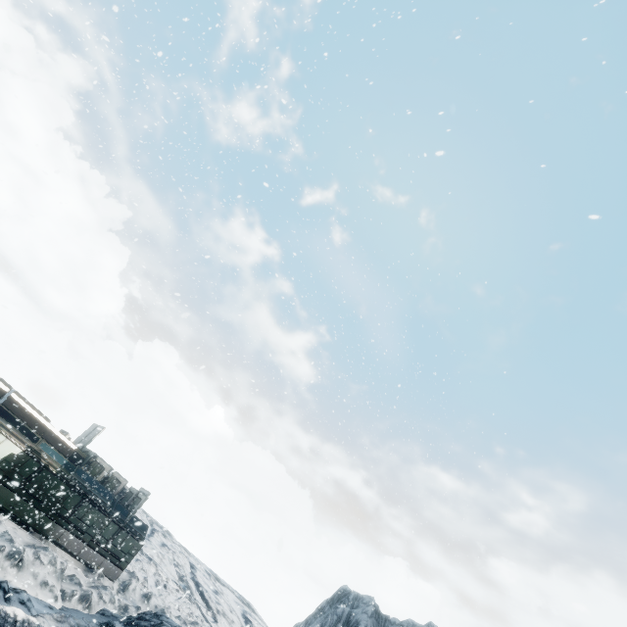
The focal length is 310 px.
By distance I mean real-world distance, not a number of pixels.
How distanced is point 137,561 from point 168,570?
8.53 metres

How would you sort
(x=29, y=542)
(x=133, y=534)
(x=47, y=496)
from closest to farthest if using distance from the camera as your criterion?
1. (x=29, y=542)
2. (x=47, y=496)
3. (x=133, y=534)

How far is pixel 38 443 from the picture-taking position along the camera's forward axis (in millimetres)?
20875

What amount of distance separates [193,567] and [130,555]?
99.3ft

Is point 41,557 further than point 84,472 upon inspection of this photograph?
No

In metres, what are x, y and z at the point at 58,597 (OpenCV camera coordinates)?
(-13.47, 14.97, 16.55)

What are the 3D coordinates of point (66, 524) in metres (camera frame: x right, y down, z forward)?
(-16.32, 13.93, 20.69)

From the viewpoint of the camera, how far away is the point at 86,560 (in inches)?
835

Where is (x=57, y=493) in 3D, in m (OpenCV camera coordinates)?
(-16.82, 11.80, 20.58)

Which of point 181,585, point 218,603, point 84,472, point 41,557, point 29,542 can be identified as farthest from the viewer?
point 218,603

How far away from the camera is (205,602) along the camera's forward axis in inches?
1476

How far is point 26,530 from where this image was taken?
63.4 ft

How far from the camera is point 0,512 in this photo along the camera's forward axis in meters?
18.6

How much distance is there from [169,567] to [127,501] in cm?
1899

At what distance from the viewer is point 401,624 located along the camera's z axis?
29.0 metres

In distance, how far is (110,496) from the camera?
22766 millimetres

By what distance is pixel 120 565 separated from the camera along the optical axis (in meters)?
22.6

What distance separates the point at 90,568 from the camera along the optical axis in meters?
21.3

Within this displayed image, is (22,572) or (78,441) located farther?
(78,441)

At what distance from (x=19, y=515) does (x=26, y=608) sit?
7.90m

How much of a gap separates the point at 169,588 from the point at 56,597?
2007 centimetres

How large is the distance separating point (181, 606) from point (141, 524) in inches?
517
